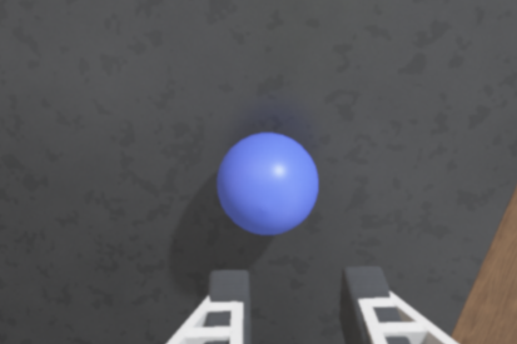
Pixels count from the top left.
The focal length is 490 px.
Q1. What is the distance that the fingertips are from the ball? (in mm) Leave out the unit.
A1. 70

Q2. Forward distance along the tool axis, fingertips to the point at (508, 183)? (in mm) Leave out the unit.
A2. 98

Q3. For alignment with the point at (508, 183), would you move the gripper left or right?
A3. right

